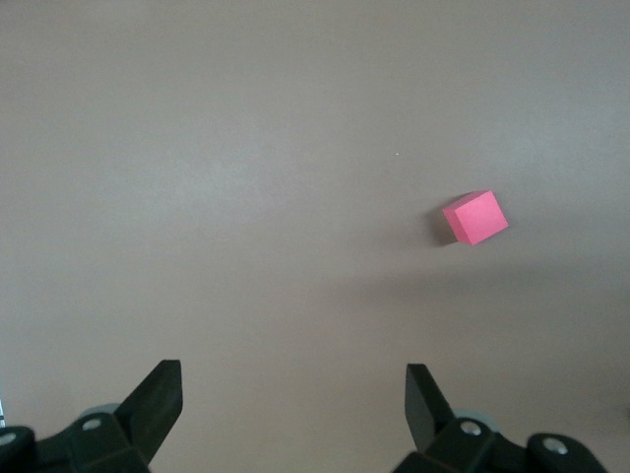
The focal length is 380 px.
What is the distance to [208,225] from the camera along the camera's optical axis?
623 mm

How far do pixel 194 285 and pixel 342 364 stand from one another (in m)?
0.280

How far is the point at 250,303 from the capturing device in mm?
634

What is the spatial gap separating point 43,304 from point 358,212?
557mm

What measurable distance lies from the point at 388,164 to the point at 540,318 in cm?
35.6

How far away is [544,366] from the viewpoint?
2.061 ft

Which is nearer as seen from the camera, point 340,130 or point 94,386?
point 340,130

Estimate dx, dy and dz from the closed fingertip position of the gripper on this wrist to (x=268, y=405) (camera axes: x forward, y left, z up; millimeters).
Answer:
(488, 75, -220)

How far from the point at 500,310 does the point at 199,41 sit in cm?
64.5

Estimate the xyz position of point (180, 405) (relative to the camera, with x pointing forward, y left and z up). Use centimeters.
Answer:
(16.0, 5.8, -6.9)

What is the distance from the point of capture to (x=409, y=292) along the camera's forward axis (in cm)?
62.3

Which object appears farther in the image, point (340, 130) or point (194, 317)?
point (194, 317)

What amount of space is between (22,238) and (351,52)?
622 millimetres

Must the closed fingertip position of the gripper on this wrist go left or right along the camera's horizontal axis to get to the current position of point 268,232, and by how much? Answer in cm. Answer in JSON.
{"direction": "left", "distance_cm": 7.0}

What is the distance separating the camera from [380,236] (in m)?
0.615

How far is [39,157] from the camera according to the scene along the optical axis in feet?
2.031

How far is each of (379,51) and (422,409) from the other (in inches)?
22.81

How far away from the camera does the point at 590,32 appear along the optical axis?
57.2cm

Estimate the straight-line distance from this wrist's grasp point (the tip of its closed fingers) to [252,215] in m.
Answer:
0.475

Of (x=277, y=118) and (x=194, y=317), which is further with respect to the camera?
(x=194, y=317)

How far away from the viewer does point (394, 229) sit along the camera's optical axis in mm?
613

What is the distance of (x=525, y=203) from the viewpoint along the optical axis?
60.2 cm

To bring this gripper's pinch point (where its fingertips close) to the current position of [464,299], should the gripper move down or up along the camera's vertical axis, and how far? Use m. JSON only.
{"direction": "down", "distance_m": 0.033}

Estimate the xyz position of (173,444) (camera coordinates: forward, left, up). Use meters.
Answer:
(0.666, 0.254, -0.359)

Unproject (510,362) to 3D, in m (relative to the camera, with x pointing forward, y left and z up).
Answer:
(0.629, -0.320, -0.202)
